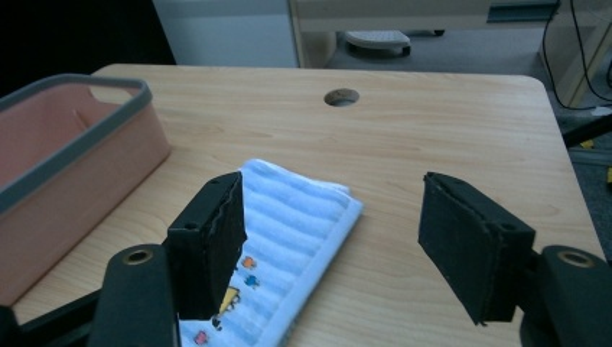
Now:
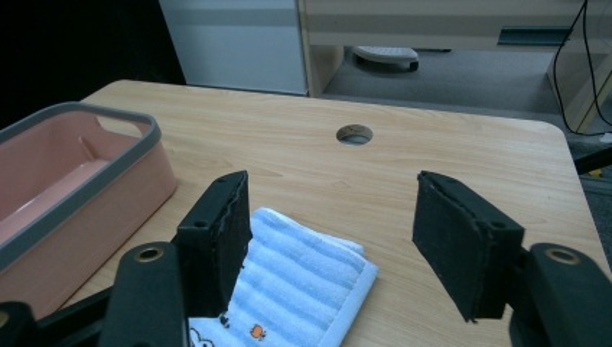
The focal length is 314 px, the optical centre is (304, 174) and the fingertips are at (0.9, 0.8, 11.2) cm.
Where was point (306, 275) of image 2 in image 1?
[295, 213]
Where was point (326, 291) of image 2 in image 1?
[313, 225]
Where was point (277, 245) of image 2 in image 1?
[267, 189]
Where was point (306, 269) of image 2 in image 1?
[294, 209]
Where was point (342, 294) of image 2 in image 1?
[328, 226]
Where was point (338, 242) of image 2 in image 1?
[325, 184]
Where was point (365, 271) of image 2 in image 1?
[351, 206]
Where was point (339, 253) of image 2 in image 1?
[326, 192]
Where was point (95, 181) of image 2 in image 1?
[85, 139]
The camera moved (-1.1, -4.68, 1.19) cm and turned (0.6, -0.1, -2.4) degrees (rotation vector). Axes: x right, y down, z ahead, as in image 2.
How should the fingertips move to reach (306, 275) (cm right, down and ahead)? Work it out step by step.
Match in image 1: (295, 213)
Lens distortion: small
Corrected for the turn = (295, 213) rotated by (-0.6, 0.1, 2.4) degrees = (294, 216)
Shift in y = 216 - 275 = -59 px
Pixels from centre = 216 - 174 = 42 px
Depth = (focal length * move down - pixels from centre * move ahead) / shift = (314 * (-4.68) - 42 * 1.19) / (-59) = (-1469.52 - 49.98) / (-59) = -1519.5 / (-59) = 25.8 cm
Right of the camera = (x - centre x) * depth / focal length = (306 - 304) * 25.8 / 314 = 0.2 cm
Down from the camera = (y - centre y) * depth / focal length = (275 - 174) * 25.8 / 314 = 8.3 cm
Offset = (right, down, depth) - fingertips = (0.2, 8.3, 25.8) - (0.9, 0.8, 11.2) = (-0.7, 7.5, 14.6) cm
Would the fingertips close on that exact spot? no
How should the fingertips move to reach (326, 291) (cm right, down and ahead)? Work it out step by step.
Match in image 1: (313, 225)
Lens distortion: small
Corrected for the turn = (313, 225) rotated by (-0.6, 0.1, 2.4) degrees = (311, 229)
Shift in y = 229 - 291 = -62 px
Pixels from centre = 229 - 174 = 55 px
Depth = (focal length * move down - pixels from centre * move ahead) / shift = (314 * (-4.68) - 55 * 1.19) / (-62) = (-1469.52 - 65.45) / (-62) = -1534.97 / (-62) = 24.8 cm
Right of the camera = (x - centre x) * depth / focal length = (326 - 304) * 24.8 / 314 = 1.7 cm
Down from the camera = (y - centre y) * depth / focal length = (291 - 174) * 24.8 / 314 = 9.2 cm
Offset = (right, down, depth) - fingertips = (1.7, 9.2, 24.8) - (0.9, 0.8, 11.2) = (0.8, 8.4, 13.6) cm
Would the fingertips close on that exact spot? no
